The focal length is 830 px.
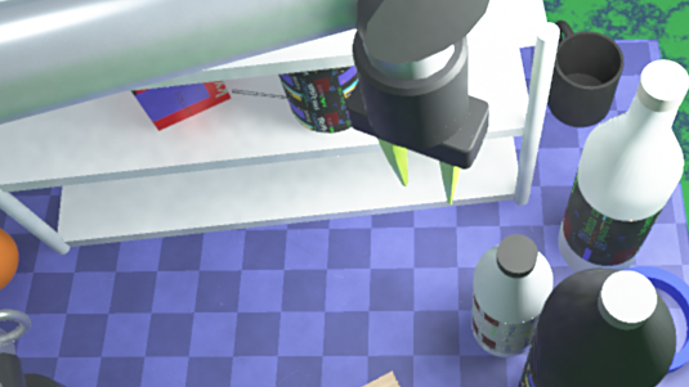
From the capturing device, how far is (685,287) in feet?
2.448

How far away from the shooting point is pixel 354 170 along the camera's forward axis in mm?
848

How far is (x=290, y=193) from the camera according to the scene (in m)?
0.846

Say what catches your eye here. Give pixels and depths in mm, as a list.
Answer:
- bottle (594, 355): 498 mm
- mug (585, 68): 863 mm

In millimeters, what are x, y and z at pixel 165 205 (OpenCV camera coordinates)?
(-182, 11, 859)

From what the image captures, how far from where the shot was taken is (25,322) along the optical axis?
790 mm

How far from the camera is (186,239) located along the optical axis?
85.7cm

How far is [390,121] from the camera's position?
1.617 ft

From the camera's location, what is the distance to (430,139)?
20.07 inches

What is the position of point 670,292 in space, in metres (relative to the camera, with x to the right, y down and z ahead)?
(0.305, 0.093, 0.763)

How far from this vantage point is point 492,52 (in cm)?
72.5
